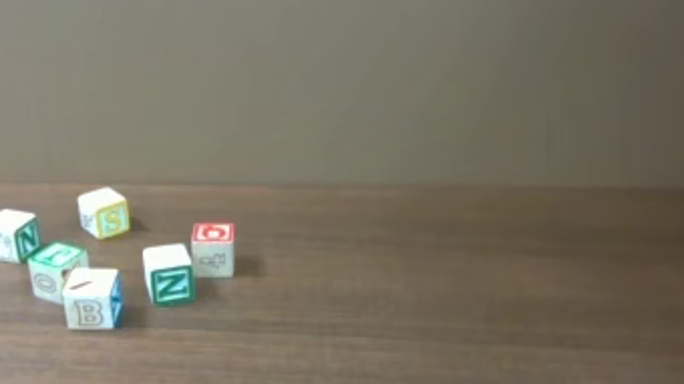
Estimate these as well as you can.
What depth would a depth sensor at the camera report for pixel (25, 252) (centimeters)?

47.9

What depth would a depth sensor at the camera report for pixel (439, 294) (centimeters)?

47.2

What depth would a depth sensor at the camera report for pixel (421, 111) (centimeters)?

61.4

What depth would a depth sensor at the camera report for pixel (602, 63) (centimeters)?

60.9

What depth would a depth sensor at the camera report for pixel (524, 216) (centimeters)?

59.5

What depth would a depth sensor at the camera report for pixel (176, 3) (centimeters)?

55.4

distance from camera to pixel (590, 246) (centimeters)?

55.1

